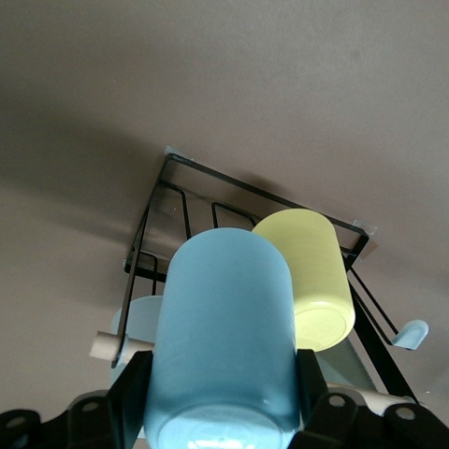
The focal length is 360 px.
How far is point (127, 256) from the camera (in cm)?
37.4
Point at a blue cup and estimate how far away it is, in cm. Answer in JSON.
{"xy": [223, 393], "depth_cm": 11.8}
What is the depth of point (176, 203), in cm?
35.5
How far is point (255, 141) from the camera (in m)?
0.34
